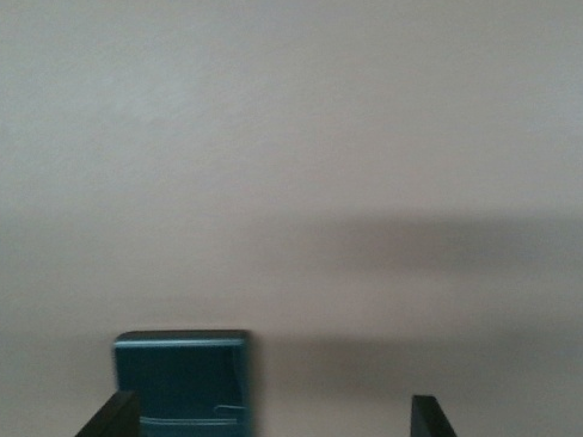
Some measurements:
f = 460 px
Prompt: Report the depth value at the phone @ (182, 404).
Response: 9.9 inches

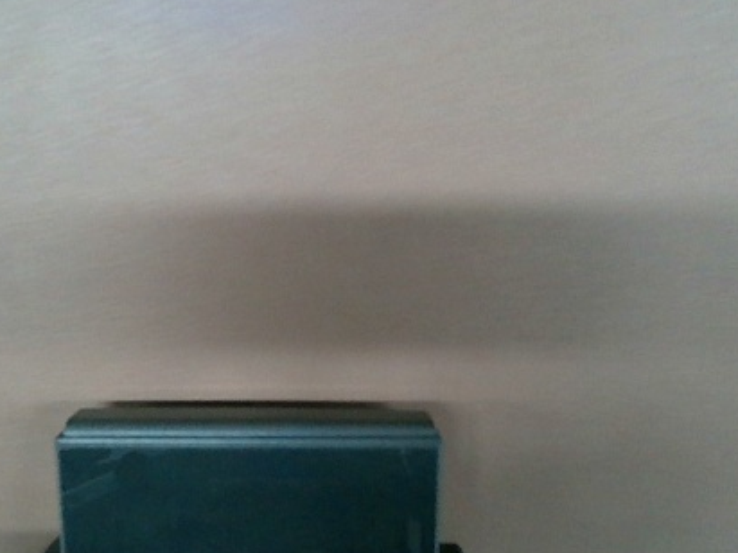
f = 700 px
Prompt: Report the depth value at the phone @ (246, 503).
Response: 5.0 inches

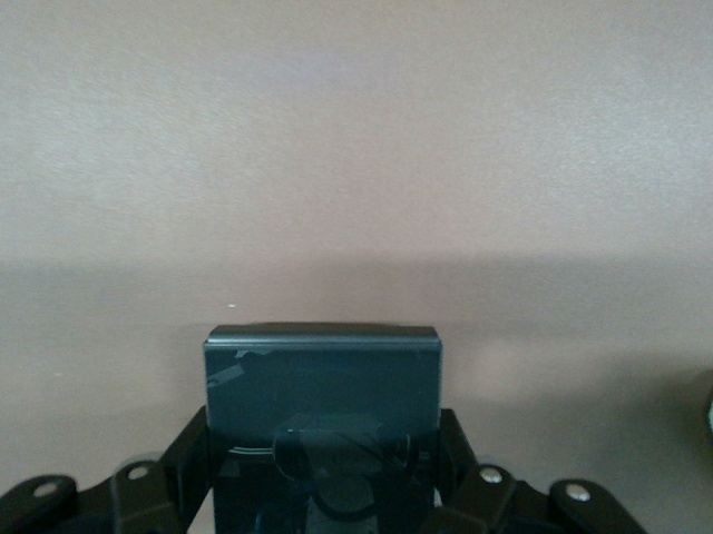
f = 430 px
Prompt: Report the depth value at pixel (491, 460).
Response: 6.6 inches

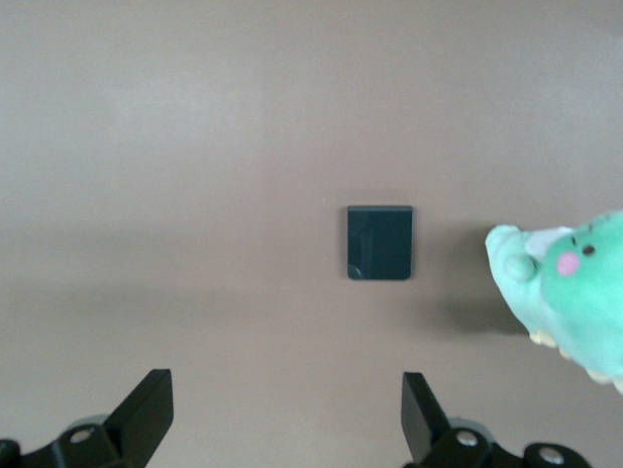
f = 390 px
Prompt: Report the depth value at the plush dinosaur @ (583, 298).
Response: 10.6 inches

